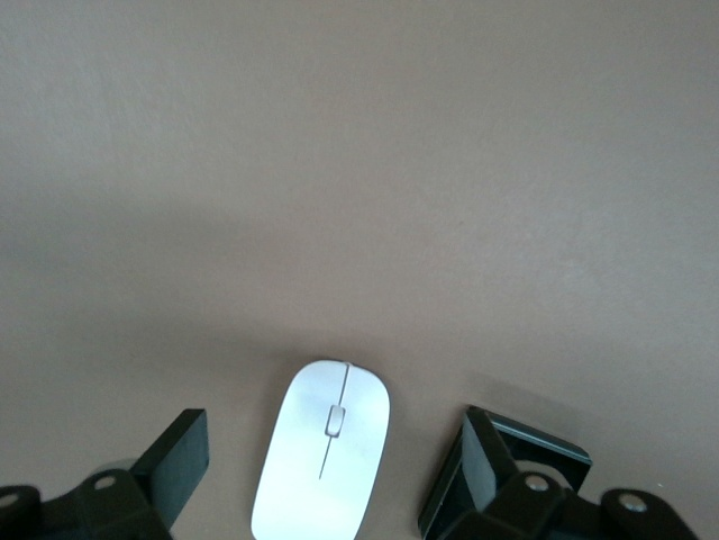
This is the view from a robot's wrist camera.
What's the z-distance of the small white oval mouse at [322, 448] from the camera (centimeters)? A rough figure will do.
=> About 21 cm
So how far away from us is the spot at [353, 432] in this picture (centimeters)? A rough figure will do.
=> About 21 cm
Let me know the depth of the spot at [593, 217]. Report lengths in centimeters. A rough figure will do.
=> About 24 cm
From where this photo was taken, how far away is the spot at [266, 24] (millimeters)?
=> About 217 mm
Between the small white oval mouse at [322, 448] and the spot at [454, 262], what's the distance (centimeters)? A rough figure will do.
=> About 12 cm
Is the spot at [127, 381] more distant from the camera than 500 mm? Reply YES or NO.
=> NO
